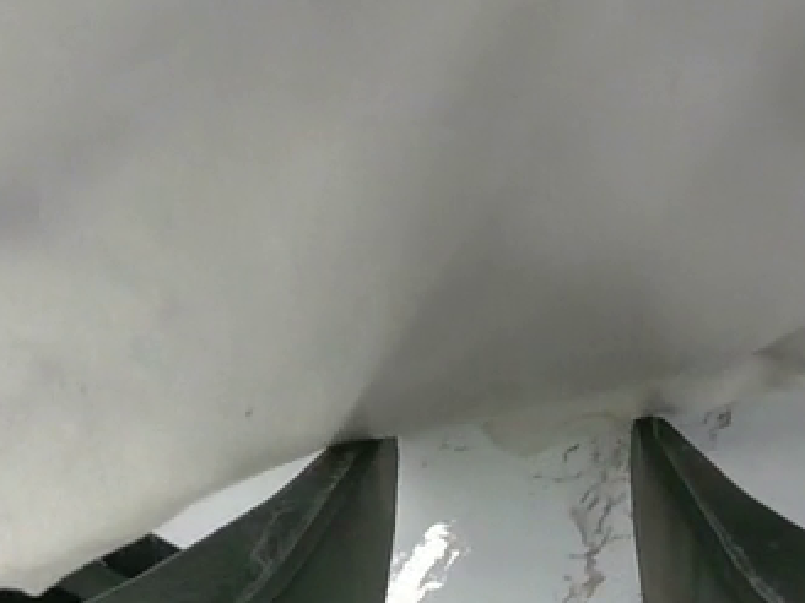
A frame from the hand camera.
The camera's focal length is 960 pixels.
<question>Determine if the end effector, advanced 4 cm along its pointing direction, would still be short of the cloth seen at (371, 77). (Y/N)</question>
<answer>N</answer>
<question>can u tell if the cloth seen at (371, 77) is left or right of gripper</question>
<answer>left</answer>
